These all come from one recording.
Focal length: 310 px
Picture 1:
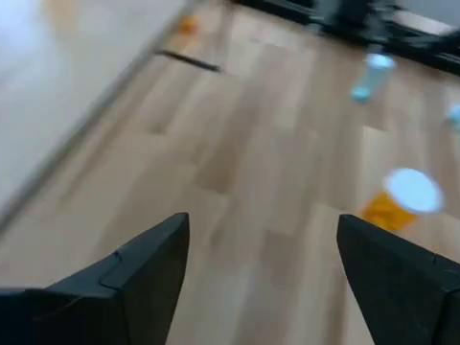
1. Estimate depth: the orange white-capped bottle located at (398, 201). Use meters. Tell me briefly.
I'd say 0.261 meters.
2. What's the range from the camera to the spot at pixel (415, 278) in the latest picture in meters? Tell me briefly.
The depth is 0.067 meters.
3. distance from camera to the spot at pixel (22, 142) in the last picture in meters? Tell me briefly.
The depth is 0.147 meters.
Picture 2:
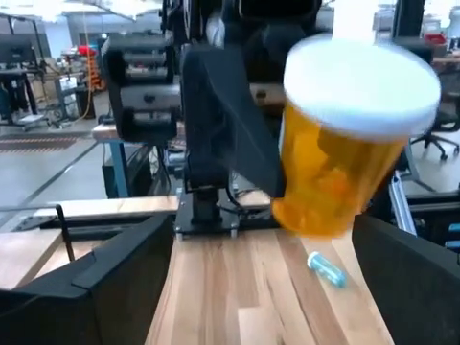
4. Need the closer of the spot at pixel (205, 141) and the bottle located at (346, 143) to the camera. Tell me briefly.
I'd say the bottle located at (346, 143).
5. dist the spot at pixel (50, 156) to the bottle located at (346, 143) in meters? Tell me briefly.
Somewhere around 4.397 meters.
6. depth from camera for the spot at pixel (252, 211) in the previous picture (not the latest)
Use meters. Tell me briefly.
It's 0.310 meters away.
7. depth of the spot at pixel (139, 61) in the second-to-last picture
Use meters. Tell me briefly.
I'd estimate 0.194 meters.
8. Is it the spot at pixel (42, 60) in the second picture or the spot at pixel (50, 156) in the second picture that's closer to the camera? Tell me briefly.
That's the spot at pixel (50, 156) in the second picture.
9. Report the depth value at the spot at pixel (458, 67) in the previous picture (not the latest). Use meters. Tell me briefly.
That's 0.501 meters.
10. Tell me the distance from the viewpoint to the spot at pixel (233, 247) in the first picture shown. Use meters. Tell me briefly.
I'd estimate 0.286 meters.
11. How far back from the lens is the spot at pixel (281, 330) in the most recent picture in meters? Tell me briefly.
Its depth is about 0.401 meters.
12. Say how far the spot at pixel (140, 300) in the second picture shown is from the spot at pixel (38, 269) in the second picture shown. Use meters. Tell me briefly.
About 0.312 meters apart.
